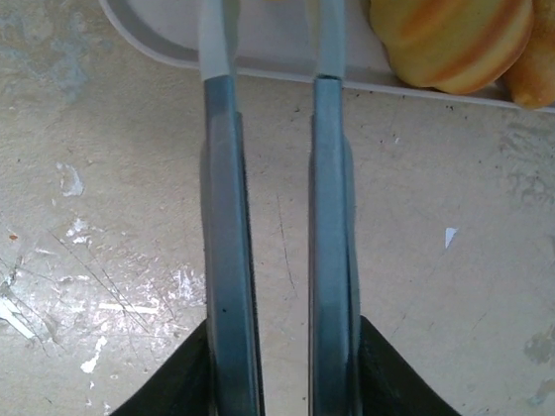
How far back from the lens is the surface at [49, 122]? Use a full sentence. The range from the camera to the surface at [49, 122] is 155 mm.
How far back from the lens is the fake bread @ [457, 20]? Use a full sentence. The range from the camera to the fake bread @ [457, 20] is 161 mm.
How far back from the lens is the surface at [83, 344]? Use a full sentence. The range from the camera to the surface at [83, 344] is 179 mm.
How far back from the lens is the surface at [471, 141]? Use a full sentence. The range from the camera to the surface at [471, 141] is 236 mm.
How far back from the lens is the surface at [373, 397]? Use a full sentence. The range from the camera to the surface at [373, 397] is 70 mm.
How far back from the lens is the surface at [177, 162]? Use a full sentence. The range from the camera to the surface at [177, 162] is 177 mm.
